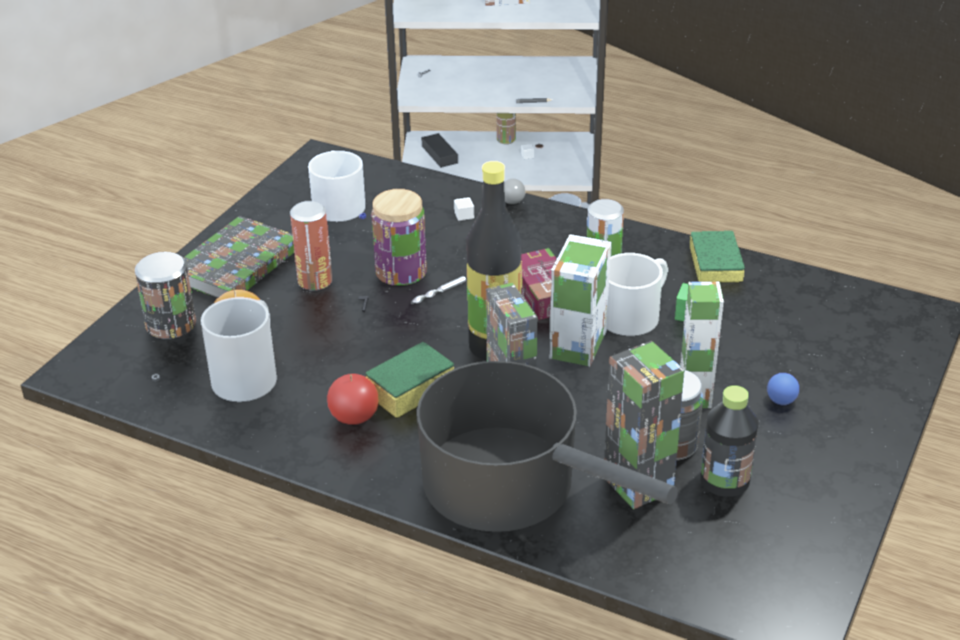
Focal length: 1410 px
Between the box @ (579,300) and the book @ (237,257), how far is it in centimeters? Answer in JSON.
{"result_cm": 58}

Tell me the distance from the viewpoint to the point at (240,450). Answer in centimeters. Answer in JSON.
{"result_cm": 189}

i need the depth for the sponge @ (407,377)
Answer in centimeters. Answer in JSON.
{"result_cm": 194}

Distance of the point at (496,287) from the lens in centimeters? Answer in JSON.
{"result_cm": 189}

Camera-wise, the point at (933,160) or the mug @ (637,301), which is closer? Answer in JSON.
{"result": "mug @ (637,301)"}

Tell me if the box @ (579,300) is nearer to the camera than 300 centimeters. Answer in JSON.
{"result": true}

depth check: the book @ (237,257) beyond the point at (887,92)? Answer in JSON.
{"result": false}

